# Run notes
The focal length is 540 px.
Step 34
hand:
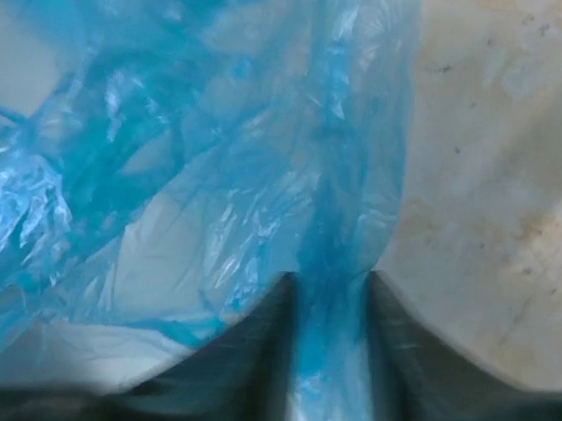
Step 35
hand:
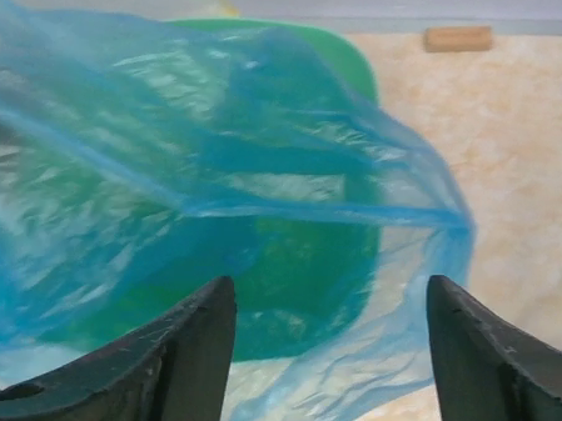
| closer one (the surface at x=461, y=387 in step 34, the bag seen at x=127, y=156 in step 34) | the surface at x=461, y=387 in step 34 |
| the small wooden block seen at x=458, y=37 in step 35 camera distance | 610 mm |
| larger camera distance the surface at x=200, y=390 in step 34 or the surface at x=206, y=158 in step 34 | the surface at x=206, y=158 in step 34 |
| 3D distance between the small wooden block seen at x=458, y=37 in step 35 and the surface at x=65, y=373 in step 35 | 622 mm |
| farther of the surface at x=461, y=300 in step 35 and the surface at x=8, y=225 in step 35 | the surface at x=8, y=225 in step 35 |
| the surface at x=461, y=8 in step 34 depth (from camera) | 208 mm |
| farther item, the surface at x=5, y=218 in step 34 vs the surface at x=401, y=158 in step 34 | the surface at x=5, y=218 in step 34 |
